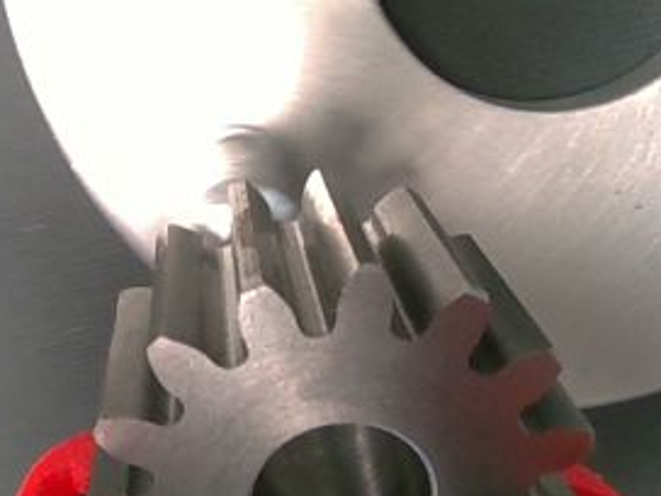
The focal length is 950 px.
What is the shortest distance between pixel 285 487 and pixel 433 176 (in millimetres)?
60

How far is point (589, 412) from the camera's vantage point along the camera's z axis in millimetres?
152

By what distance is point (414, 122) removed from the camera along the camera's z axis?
129 mm

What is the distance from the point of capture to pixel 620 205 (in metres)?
0.137

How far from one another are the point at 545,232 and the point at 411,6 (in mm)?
37

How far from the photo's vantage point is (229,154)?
123 millimetres

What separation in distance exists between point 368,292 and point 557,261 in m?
0.072

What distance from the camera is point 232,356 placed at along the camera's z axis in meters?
0.075

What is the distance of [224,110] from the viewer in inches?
4.91

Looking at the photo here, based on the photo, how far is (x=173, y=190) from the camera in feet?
0.422

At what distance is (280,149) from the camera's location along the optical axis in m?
0.126

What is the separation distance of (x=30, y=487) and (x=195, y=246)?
2.8 cm

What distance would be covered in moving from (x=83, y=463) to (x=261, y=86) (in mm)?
59

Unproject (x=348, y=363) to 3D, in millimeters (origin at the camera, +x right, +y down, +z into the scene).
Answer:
(1, 9, 74)

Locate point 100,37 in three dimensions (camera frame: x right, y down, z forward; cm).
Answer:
(-3.0, -2.7, 12.0)

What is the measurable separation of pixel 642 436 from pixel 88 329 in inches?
3.48

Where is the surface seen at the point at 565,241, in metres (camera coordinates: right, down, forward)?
(0.033, -0.001, 0.138)

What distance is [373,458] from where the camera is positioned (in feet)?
0.277
